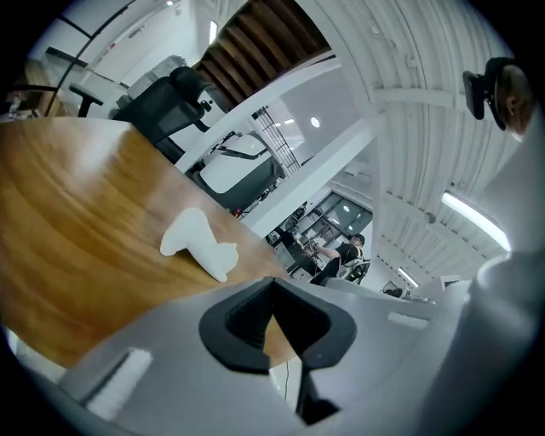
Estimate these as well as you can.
### how far away is the spot at column 312, row 204 from the spot at column 153, row 209
A) 16ft
B) 25ft
C) 10ft
D) 38ft
B) 25ft

### Tell me how far into the scene the spot at column 287, row 104 sits, measured from the camera.
A) 11ft
B) 7ft
C) 17ft
C) 17ft

### When you look at this picture and think about how far things are from the camera, which would you say is nearer, the spot at column 163, row 162 or the spot at column 153, row 209?
A) the spot at column 153, row 209
B) the spot at column 163, row 162
A) the spot at column 153, row 209

### Guess how far the spot at column 378, row 159 is from the lens.
A) 5ft
B) 10ft
A) 5ft

### Could you check which is nearer to the camera, the spot at column 333, row 218 or the spot at column 193, row 226?
A) the spot at column 193, row 226
B) the spot at column 333, row 218
A) the spot at column 193, row 226

